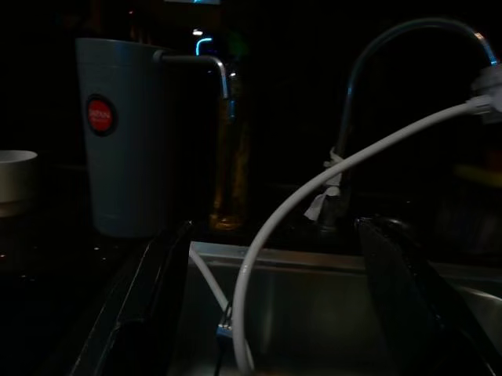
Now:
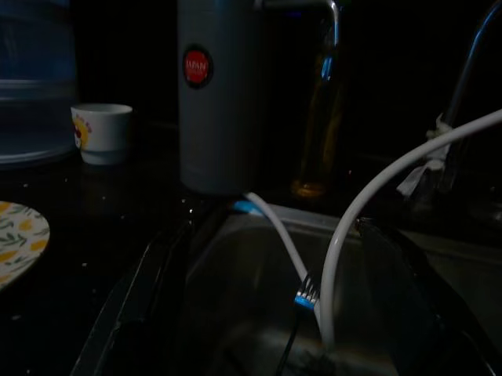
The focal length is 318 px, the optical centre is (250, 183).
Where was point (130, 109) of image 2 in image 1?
[34, 155]
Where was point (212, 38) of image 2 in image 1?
[114, 88]
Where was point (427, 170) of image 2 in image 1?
[327, 196]
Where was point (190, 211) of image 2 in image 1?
[103, 259]
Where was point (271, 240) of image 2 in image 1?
[191, 277]
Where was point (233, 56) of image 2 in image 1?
[137, 105]
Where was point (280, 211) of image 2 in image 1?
[198, 247]
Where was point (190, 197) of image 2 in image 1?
[102, 245]
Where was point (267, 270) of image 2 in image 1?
[190, 308]
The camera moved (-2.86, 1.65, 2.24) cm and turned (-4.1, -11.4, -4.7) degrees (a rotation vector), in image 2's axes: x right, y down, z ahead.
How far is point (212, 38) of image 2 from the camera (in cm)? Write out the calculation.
Match in image 1: (114, 88)
Lens distortion: small
With the camera's turn undone = (114, 88) rotated by (4.1, 11.4, 4.7) degrees = (190, 61)
Disparity in y = 61 - 38 = 23 px
Pixels from centre = 61 - 183 = -122 px
Depth = (focal length × move down - pixels from centre × move ahead) / disparity = (318 × 1.65 - (-122) × 2.24) / 23 = (524.7 - (-273.28)) / 23 = 797.98 / 23 = 34.7 cm
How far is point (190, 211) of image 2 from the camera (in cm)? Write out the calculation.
Match in image 1: (103, 259)
Lens distortion: small
With the camera's turn undone = (103, 259) rotated by (4.1, 11.4, 4.7) degrees = (171, 222)
Disparity in x = 171 - 190 = -19 px
Pixels from centre = 171 - 250 = -79 px
Depth = (focal length × move right - pixels from centre × move ahead) / disparity = (318 × (-2.86) - (-79) × 2.24) / (-19) = (-909.48 - (-176.96)) / (-19) = -732.52 / (-19) = 38.6 cm
